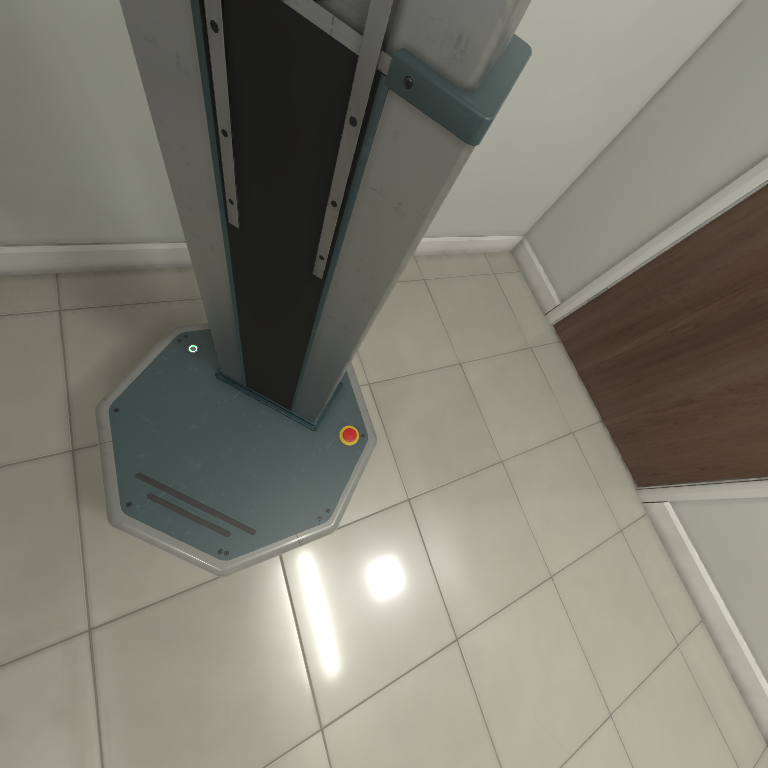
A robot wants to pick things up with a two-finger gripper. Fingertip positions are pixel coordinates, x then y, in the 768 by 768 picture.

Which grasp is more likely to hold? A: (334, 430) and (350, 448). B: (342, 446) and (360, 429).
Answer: B

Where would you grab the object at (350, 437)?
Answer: [[341, 426], [357, 444]]

